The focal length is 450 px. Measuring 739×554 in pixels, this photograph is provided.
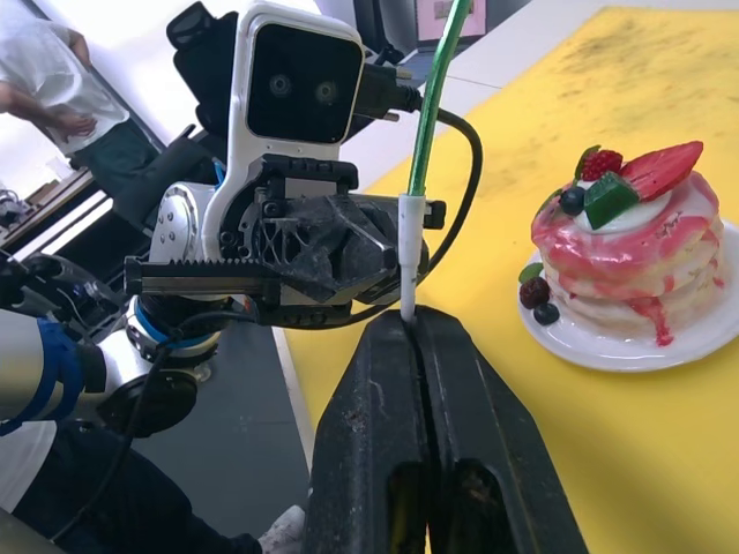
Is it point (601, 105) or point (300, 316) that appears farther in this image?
point (601, 105)

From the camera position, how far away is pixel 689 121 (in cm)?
33.4

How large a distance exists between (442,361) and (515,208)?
0.325 m

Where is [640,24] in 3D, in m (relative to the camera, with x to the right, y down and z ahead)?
(0.289, -0.263, 0.472)

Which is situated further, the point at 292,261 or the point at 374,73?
the point at 374,73

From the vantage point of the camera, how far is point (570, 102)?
439 mm

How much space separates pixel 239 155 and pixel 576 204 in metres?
0.161

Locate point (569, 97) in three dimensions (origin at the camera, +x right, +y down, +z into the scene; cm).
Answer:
(20.2, -17.5, 44.7)

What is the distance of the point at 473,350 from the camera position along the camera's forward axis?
0.076 metres

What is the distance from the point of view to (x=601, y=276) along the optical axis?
0.213 m

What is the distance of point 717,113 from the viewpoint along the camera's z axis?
324 millimetres

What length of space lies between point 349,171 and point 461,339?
117mm

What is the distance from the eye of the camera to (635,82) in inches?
15.95

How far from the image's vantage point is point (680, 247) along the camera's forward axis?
0.196 metres

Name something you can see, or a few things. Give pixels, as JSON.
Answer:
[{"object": "person", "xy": [51, 88]}]

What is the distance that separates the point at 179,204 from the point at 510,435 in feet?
0.849

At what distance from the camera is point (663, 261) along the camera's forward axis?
19.9 centimetres
